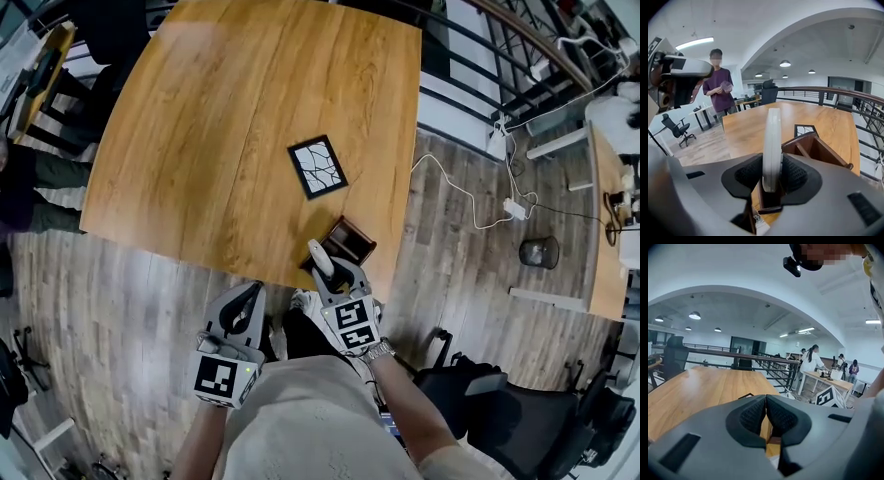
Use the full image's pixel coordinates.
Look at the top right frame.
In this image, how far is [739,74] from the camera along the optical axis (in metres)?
3.02

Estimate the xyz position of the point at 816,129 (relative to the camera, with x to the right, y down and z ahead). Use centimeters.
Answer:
(28.0, 6.3, 33.0)

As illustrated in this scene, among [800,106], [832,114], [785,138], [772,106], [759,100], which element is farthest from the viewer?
[759,100]

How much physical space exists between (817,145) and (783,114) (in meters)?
0.48

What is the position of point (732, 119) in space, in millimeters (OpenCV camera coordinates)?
(-311, 19, 624)

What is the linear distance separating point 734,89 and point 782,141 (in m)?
3.69

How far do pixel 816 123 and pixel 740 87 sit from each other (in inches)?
140.42

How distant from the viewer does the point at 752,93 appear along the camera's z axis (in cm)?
218.8

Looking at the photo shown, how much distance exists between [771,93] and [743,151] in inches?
51.59

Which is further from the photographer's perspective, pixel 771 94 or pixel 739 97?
pixel 739 97

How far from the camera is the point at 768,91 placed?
1.45 meters

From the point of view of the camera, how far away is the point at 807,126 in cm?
34.6

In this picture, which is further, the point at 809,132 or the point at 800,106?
the point at 800,106

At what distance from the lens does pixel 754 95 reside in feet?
6.03

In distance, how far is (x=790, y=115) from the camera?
21.92 inches

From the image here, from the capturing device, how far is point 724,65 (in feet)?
8.27
